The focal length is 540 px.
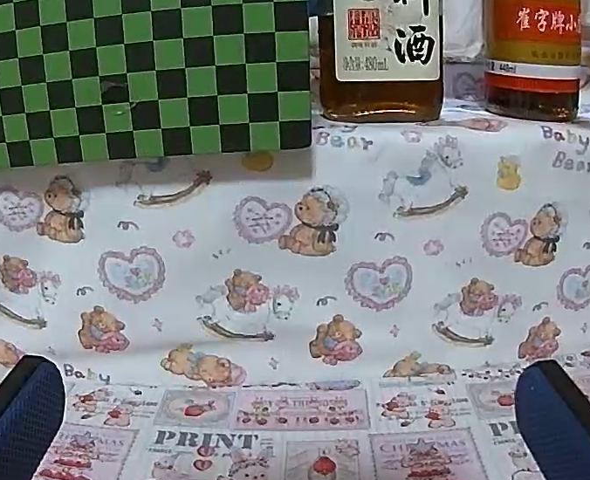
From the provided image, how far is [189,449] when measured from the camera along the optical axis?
0.25m

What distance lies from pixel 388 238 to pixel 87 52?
0.17 meters

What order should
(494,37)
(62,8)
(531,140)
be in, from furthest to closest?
(494,37), (531,140), (62,8)

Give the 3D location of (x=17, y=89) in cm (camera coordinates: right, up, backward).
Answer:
(-12.8, 6.8, -21.6)

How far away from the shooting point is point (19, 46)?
0.21 m

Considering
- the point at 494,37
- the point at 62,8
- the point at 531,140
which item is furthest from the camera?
the point at 494,37

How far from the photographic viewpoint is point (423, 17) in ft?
0.86

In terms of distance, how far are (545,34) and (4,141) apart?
29.4cm

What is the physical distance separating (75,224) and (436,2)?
0.23 metres

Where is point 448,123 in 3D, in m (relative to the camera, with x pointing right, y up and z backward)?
(0.083, 0.062, -0.278)

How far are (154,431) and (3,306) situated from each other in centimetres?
11.4

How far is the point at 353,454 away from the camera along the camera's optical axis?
0.25 m

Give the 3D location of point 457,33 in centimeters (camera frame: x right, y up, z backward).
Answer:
(10.2, 12.7, -30.5)

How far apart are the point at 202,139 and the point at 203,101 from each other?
1.7 centimetres

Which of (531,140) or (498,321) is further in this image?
(498,321)

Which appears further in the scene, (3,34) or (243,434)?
(243,434)

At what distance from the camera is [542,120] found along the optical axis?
286mm

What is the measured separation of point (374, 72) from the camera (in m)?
0.27

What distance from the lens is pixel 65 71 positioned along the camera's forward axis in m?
0.21

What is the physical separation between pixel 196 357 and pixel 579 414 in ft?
0.80

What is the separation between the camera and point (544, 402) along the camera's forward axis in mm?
92

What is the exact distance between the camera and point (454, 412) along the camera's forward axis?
0.27 metres

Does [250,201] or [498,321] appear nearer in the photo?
[250,201]
